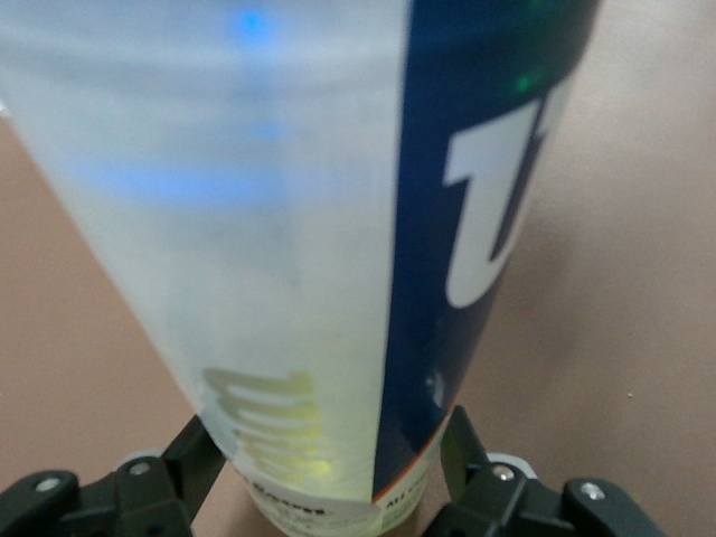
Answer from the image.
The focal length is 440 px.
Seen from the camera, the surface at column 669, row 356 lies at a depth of 24 cm.
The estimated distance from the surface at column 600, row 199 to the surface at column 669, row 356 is 14 cm.
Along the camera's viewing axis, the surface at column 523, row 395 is 22 cm out.
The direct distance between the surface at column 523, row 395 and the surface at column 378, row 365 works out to 17 cm.
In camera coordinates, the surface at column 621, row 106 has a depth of 42 cm.
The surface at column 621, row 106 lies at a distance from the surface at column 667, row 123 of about 4 cm.
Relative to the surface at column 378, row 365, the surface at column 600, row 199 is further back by 24 cm.
